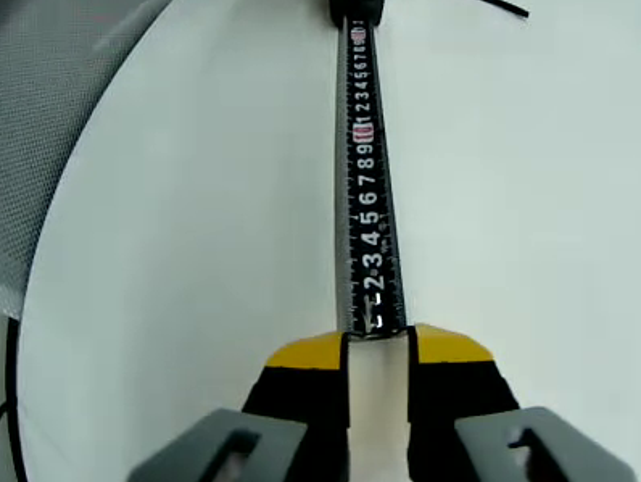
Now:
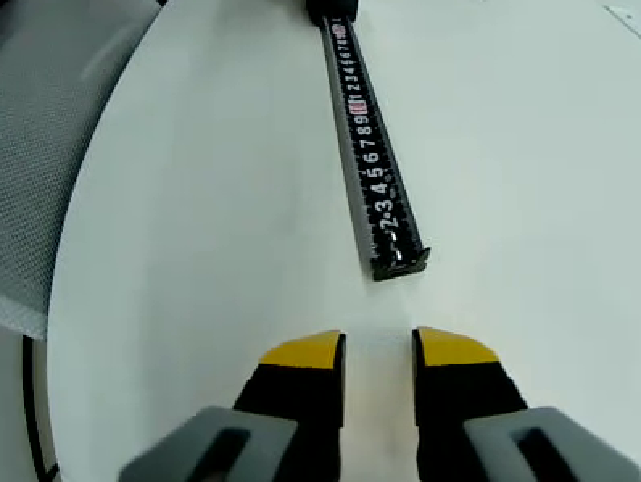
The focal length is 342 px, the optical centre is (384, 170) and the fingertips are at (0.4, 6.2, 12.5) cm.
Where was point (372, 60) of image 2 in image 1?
[389, 73]
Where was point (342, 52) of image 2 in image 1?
[357, 61]
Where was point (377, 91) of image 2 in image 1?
[387, 111]
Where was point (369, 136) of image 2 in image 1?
[369, 158]
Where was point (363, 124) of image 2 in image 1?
[364, 149]
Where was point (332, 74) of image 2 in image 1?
[341, 84]
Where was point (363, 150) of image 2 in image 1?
[359, 171]
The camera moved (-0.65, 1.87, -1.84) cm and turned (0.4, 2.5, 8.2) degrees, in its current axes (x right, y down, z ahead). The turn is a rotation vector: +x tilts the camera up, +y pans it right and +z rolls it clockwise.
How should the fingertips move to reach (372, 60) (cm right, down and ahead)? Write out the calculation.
In image 1: (389, 73)
Lens distortion: too large to triangulate
Depth ≈ 25.0 cm
Right of the camera ≈ -0.9 cm
Down from the camera ≈ -8.3 cm
From the fingertips = (right, down, depth) - fingertips = (-0.9, -8.3, 25.0) - (0.4, 6.2, 12.5) = (-1.3, -14.5, 12.5) cm
Between the fingers? no
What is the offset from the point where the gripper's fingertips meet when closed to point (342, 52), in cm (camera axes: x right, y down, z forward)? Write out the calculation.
In image 1: (357, 61)
Lens distortion: too large to triangulate
Depth ≈ 23.9 cm
Right of the camera ≈ -3.1 cm
Down from the camera ≈ -8.6 cm
From the fingertips = (right, down, depth) - fingertips = (-3.1, -8.6, 23.9) - (0.4, 6.2, 12.5) = (-3.5, -14.8, 11.4) cm
Between the fingers? no
